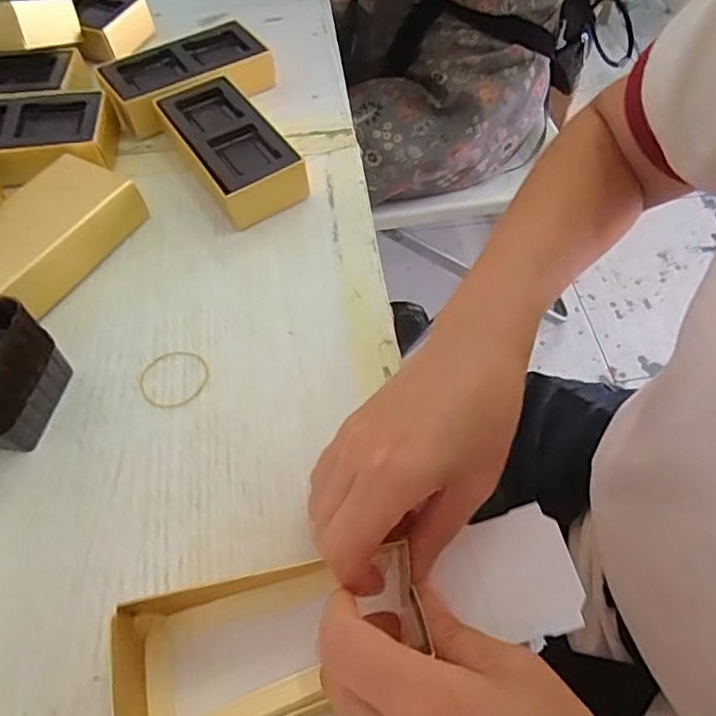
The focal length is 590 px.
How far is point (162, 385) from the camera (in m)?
0.313
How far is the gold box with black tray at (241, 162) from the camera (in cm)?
39.8
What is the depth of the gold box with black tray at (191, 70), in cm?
44.2
